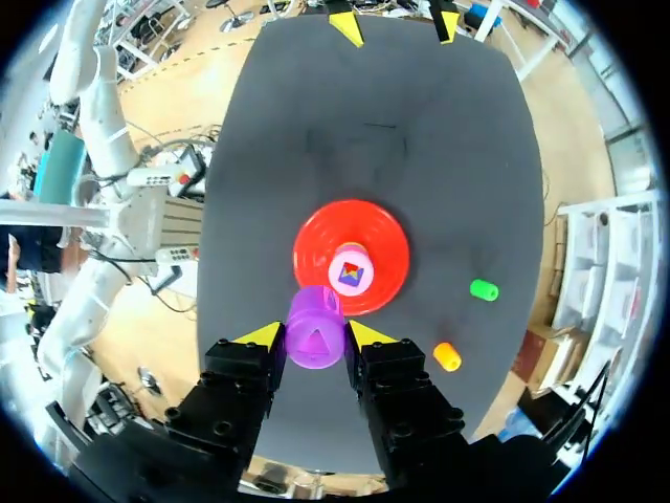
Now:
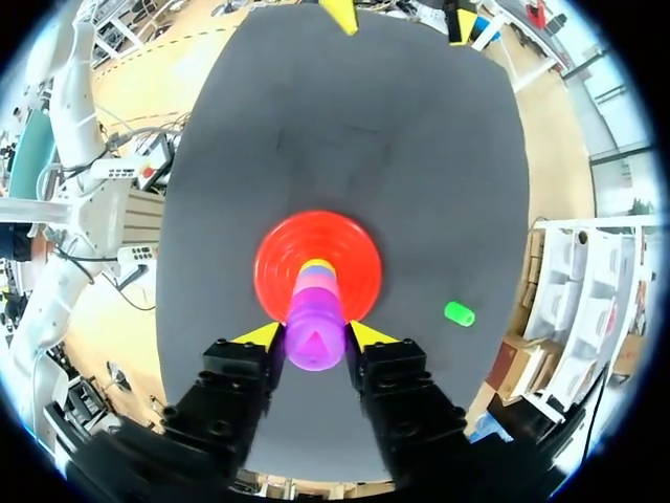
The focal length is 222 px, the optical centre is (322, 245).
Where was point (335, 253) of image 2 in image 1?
[366, 237]
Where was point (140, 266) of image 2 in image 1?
[175, 270]
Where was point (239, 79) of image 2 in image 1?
[262, 89]
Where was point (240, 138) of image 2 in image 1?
[271, 142]
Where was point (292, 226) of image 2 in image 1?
[326, 216]
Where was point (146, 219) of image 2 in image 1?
[182, 223]
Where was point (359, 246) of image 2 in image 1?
[387, 230]
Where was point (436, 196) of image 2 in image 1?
[453, 181]
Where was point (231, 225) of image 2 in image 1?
[269, 220]
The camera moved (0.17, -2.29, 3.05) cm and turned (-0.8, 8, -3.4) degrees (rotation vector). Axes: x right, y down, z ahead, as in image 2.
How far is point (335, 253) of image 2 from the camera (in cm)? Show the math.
Match in image 1: (366, 237)
Lens distortion: small
Without the rotation = (366, 237) rotated by (0.8, -8, 3.4) degrees = (335, 236)
Disparity in y = 236 - 253 = -17 px
Pixels from centre = 236 - 245 = -9 px
Depth = (focal length * move down - pixels from centre * move ahead) / disparity = (222 * (-2.29) - (-9) * 3.05) / (-17) = (-508.38 - (-27.45)) / (-17) = -480.93 / (-17) = 28.3 cm
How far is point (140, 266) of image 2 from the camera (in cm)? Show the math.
Match in image 1: (175, 270)
Lens distortion: too large to triangulate
Depth ≈ 72.1 cm
